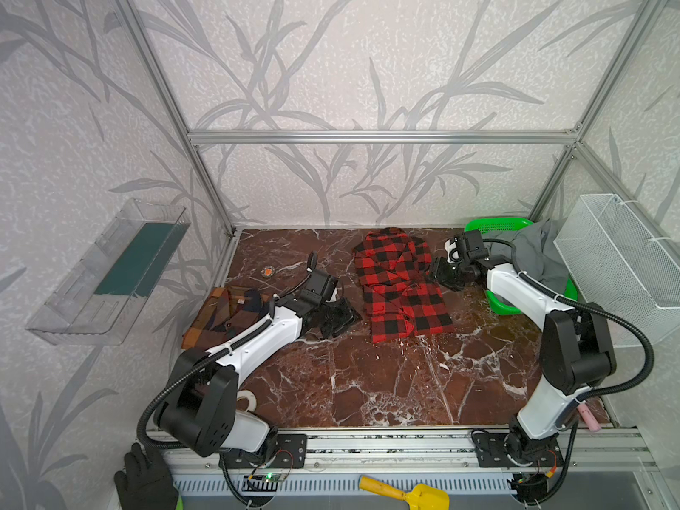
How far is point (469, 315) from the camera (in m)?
1.00
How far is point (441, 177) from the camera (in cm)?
112.2
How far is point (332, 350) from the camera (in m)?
0.93
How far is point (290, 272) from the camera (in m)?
1.12
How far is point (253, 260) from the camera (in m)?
1.15
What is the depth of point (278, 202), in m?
1.20
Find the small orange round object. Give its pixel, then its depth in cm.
(267, 271), 110.9 cm
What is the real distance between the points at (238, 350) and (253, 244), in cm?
77.9
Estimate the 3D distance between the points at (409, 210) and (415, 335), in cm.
51.6
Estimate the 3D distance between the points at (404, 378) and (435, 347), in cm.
13.8
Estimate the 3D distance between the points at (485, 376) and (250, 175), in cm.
99.2
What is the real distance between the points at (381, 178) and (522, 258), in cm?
57.2
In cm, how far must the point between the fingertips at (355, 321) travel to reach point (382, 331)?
10.3
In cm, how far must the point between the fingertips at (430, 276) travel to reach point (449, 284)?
10.3
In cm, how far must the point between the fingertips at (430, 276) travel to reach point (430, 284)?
10.3
